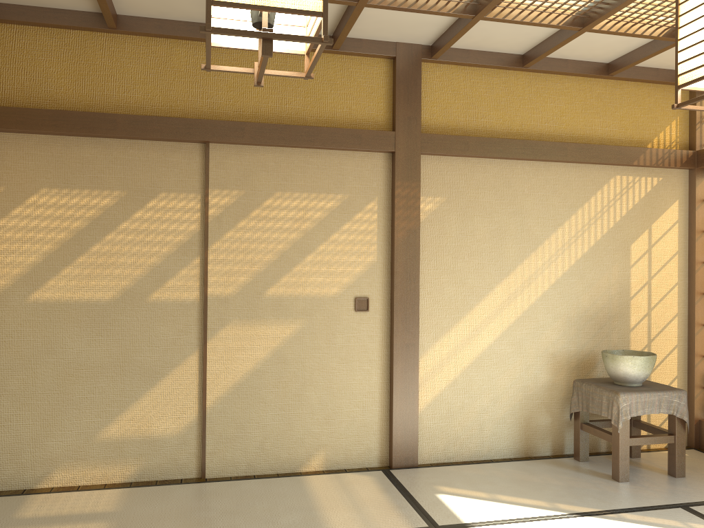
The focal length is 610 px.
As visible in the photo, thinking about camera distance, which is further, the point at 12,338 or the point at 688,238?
the point at 688,238

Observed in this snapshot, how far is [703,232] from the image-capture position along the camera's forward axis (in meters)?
4.86

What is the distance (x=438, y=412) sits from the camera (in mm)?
4421

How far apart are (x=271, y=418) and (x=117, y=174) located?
1913 millimetres

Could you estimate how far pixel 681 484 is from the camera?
13.1 feet

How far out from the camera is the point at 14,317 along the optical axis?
381cm

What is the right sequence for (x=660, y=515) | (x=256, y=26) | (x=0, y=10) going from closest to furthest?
(x=256, y=26)
(x=660, y=515)
(x=0, y=10)

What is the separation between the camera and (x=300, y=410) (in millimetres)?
4195

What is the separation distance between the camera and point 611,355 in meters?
4.23

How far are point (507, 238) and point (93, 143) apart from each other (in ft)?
9.70

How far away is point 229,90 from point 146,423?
2.27 meters

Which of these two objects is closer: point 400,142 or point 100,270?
point 100,270

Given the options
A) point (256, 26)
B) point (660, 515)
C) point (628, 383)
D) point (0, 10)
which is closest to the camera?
point (256, 26)

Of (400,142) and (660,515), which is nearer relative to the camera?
(660,515)

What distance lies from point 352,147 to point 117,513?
269 centimetres

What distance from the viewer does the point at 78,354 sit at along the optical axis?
3897 mm

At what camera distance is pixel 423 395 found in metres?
4.40

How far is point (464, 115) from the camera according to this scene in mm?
4483

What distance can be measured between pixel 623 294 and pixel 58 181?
416 cm

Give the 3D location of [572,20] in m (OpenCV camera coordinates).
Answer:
(1.36, -1.50, 3.77)

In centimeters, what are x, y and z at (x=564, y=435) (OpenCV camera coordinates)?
(162, 131, 466)

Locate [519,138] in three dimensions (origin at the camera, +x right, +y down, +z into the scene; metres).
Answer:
(1.26, -0.94, 4.58)

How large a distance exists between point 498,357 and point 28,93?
3.65 metres
